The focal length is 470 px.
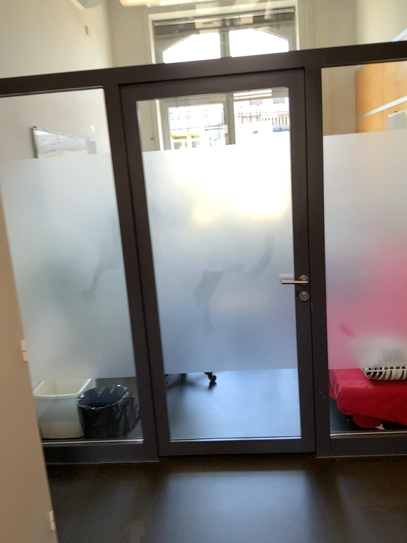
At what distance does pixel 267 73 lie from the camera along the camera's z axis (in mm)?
2286

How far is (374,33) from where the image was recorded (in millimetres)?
4522

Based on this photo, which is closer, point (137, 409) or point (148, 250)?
point (148, 250)

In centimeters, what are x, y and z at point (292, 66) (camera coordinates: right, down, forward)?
(43, -98, 226)

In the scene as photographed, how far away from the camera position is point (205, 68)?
2303 millimetres

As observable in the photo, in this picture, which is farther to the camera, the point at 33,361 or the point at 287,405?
the point at 287,405

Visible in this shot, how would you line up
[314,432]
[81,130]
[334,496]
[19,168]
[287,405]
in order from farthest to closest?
1. [81,130]
2. [287,405]
3. [314,432]
4. [19,168]
5. [334,496]

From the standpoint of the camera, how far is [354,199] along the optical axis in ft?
7.83

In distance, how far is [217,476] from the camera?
2530 mm

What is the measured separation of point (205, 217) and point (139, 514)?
4.93ft

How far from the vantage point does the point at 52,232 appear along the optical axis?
2.54 meters

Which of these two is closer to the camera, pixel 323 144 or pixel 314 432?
pixel 323 144

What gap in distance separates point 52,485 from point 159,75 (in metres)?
2.19

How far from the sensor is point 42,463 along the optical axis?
1998mm

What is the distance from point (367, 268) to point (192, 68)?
1.34 meters

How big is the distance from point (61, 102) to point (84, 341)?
2.29 metres

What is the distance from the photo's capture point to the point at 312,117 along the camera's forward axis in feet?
7.54

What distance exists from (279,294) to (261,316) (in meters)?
0.16

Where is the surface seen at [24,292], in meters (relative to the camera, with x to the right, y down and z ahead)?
(-0.99, 0.12, 2.62)

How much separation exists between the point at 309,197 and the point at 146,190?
85cm

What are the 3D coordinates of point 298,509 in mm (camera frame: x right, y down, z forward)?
(450, 1123, 2236)

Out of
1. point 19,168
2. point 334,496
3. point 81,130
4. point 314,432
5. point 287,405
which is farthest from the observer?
point 81,130

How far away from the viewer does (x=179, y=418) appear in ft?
10.3
